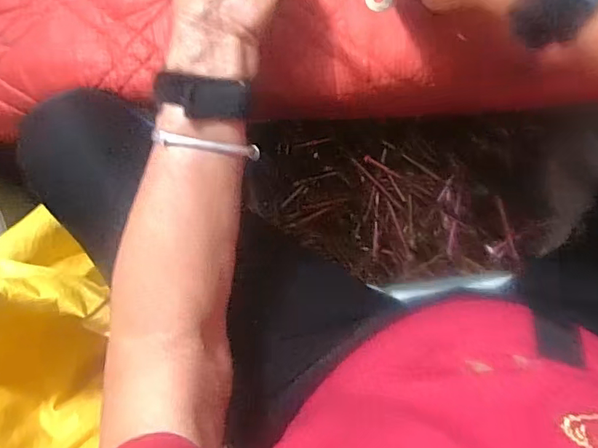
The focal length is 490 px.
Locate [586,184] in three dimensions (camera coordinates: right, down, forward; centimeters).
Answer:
(44.1, -6.8, 78.5)

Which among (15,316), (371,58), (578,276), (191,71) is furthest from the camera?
(578,276)

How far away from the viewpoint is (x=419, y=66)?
1.305 feet

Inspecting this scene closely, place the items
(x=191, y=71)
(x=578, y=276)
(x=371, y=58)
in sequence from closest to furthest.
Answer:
(x=191, y=71) < (x=371, y=58) < (x=578, y=276)

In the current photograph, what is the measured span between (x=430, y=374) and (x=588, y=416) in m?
0.10

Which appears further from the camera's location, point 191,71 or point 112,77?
point 112,77

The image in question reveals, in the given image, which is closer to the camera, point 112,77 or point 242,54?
point 242,54

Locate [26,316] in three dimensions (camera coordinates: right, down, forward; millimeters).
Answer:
(-329, 107, 600)

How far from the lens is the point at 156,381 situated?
29.4 centimetres

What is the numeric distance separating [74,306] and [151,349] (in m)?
0.20

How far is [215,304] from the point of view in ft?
1.09

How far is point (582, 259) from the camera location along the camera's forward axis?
2.390 ft

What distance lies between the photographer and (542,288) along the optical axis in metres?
0.77

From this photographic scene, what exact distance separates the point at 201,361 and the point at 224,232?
8.1 cm

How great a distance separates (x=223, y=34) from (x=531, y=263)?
0.66m

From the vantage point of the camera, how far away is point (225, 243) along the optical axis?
336mm

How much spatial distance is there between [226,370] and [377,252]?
43.1cm

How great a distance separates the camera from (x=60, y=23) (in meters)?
0.41

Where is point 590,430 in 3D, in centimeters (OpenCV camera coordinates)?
(14.6, 10.1, 27.5)

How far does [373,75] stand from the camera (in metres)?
0.40

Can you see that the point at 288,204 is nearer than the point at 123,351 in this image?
No

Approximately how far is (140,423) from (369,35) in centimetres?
32.2

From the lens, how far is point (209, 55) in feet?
0.99
